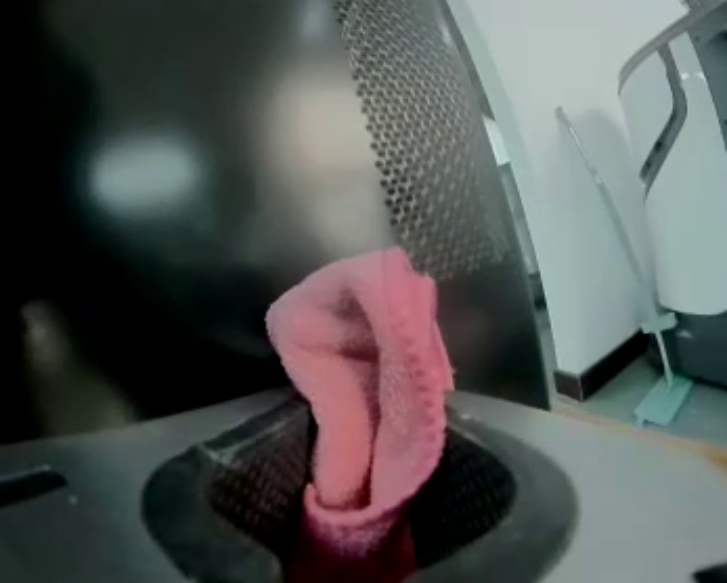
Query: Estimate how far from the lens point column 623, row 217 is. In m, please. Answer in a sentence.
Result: Point column 623, row 217 lies at roughly 1.026 metres from the camera.
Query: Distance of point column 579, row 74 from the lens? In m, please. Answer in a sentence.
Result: The depth of point column 579, row 74 is 0.966 metres.
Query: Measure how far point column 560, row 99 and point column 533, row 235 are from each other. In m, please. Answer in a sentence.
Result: Point column 533, row 235 lies at a distance from point column 560, row 99 of about 0.546 metres.
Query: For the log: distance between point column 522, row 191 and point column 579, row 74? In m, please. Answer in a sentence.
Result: The estimated distance from point column 579, row 74 to point column 522, row 191 is 0.648 metres.
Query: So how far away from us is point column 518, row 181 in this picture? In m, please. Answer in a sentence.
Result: Along the camera's viewing axis, point column 518, row 181 is 0.974 metres out.
